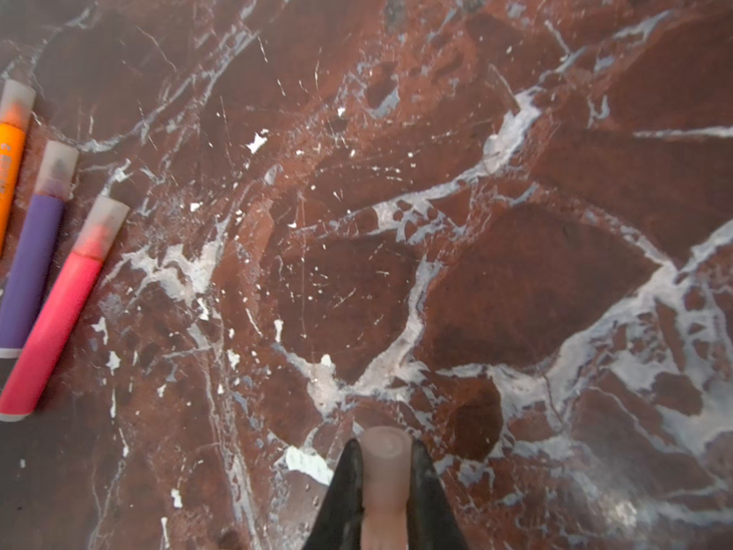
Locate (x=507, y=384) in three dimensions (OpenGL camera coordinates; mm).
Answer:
(54, -39, -115)

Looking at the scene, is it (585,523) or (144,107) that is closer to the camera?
(585,523)

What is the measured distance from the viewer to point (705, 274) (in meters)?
0.102

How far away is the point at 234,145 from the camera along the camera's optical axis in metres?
0.184

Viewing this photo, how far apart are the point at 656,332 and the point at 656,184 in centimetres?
5.2

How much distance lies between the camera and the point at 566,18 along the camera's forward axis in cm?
13.4

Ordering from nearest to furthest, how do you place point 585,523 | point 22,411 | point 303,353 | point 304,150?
point 585,523 → point 303,353 → point 304,150 → point 22,411

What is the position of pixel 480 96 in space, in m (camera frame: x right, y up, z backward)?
(0.052, 0.077, -0.140)

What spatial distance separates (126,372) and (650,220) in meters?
0.258

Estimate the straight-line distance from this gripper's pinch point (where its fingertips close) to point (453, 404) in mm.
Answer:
41

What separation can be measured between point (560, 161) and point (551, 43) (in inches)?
2.10

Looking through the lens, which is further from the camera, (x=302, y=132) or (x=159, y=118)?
(x=159, y=118)

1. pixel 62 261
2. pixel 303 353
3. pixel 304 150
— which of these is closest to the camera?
pixel 303 353

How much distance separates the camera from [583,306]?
11.2 cm

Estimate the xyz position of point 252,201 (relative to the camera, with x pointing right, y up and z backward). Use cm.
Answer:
(-6.2, 3.7, -17.2)

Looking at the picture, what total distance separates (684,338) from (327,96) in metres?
0.183

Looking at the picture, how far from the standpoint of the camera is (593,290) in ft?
0.367

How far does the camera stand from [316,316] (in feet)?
0.482

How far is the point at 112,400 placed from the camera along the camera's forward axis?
178 mm

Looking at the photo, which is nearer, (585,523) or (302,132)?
(585,523)

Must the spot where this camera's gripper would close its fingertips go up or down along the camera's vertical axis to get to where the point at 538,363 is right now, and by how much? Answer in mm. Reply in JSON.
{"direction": "up", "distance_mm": 20}

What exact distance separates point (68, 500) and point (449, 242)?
0.241 m

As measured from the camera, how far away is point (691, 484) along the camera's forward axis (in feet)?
0.306

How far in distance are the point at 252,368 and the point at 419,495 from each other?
107 millimetres

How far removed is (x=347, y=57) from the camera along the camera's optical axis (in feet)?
0.553

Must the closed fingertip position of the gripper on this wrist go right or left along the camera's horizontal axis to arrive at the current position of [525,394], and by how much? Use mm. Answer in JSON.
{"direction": "right", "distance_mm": 56}

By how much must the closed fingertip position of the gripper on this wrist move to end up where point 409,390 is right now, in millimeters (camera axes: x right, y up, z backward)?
(15, 6, -33)
